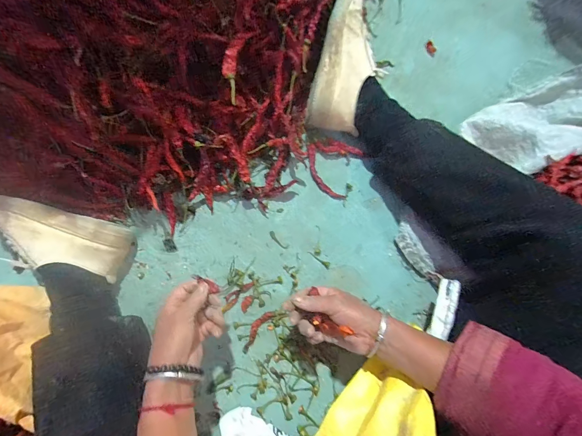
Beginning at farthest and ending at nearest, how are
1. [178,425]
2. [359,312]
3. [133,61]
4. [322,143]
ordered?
[322,143] > [133,61] > [359,312] > [178,425]

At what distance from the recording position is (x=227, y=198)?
0.501 m

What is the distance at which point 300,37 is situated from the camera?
0.446 meters

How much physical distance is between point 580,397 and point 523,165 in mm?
343

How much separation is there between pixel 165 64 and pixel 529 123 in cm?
56.3

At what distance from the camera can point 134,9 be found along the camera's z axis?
38.0 cm

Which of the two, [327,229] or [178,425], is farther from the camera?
[327,229]

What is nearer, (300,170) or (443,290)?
(443,290)

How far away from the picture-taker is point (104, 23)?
0.371 metres

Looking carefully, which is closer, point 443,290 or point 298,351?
point 443,290

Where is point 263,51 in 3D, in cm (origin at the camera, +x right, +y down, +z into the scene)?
(-4.1, -24.8, 44.0)

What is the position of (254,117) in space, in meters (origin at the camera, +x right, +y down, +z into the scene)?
(-0.058, -0.161, 0.475)

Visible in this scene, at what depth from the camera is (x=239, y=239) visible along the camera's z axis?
497mm

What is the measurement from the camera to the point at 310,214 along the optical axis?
0.499 meters

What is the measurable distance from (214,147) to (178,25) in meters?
0.170

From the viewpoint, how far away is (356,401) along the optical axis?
375mm

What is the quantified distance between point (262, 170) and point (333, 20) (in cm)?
25.6

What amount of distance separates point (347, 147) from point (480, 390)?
372 mm

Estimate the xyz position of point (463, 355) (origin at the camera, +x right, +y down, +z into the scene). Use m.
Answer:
(0.186, 0.149, 0.320)

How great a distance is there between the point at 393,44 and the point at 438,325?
501mm

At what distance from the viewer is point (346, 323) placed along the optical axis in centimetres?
36.5

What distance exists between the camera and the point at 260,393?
1.488 feet

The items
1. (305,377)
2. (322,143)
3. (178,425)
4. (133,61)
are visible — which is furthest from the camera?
(322,143)
